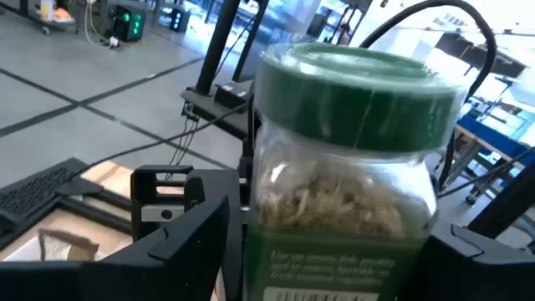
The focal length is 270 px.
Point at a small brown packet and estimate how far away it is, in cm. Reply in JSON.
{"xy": [63, 246], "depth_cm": 35.2}
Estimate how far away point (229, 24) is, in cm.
85.5
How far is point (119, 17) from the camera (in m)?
3.840
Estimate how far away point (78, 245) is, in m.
0.352
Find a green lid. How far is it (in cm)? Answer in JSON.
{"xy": [361, 99], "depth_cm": 5.3}
